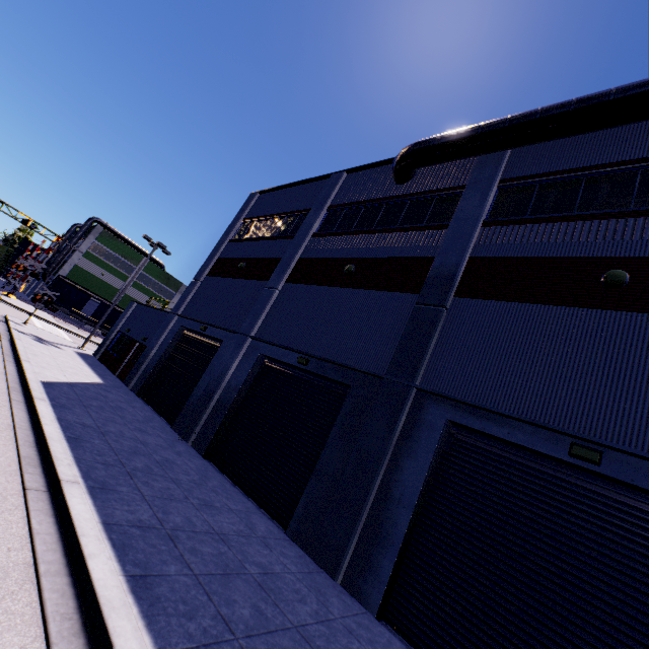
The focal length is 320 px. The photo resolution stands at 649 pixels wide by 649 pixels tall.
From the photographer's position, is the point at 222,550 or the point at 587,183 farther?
the point at 587,183

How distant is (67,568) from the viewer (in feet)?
14.0

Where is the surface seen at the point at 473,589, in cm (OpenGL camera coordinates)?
(294, -524, -642)

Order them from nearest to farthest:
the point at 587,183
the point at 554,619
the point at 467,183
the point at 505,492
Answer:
the point at 554,619 → the point at 505,492 → the point at 587,183 → the point at 467,183

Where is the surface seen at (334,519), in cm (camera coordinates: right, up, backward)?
(24, -486, -808)

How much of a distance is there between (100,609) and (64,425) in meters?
6.33

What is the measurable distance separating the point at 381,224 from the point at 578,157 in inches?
256

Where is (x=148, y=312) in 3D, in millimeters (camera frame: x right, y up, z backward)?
(-12470, 827, -23000)

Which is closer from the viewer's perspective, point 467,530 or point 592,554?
point 592,554

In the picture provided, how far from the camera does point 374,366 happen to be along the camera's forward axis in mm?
9977

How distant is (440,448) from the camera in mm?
7906

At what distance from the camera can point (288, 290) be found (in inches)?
578

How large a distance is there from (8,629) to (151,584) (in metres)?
1.50

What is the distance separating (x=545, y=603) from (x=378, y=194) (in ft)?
46.0

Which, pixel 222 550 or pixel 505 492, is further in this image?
pixel 505 492

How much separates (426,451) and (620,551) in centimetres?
358

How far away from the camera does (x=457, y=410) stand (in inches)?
314

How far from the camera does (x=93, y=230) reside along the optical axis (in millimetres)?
51000

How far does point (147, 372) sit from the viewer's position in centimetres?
1834

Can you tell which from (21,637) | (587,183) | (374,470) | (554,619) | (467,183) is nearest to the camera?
(21,637)

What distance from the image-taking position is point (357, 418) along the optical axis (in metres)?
9.41

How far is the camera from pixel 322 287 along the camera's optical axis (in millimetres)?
13383

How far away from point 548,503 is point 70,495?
28.9 feet
